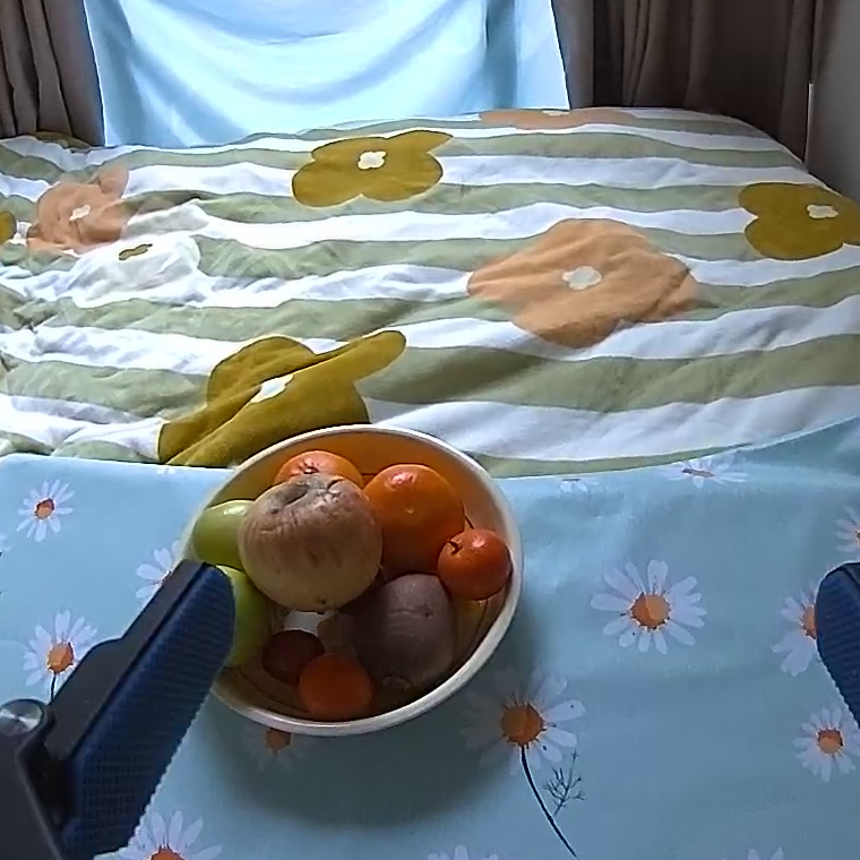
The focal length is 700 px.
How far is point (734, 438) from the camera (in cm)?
68.4
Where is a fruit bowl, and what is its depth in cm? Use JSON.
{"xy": [249, 690], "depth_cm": 31.7}
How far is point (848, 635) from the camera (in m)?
0.104
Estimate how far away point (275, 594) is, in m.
0.308
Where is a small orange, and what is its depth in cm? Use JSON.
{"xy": [413, 501], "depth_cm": 36.2}
